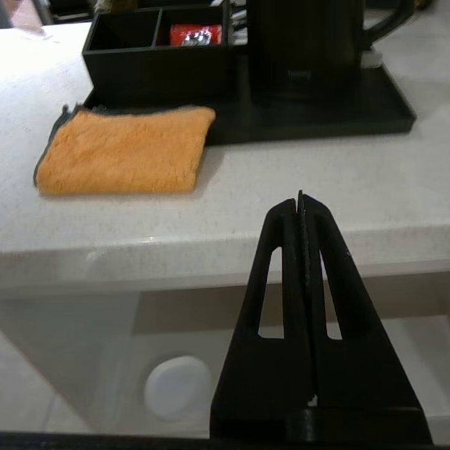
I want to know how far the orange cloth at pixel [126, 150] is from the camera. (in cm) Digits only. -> 37.3
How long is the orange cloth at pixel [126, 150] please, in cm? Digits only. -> 14.9
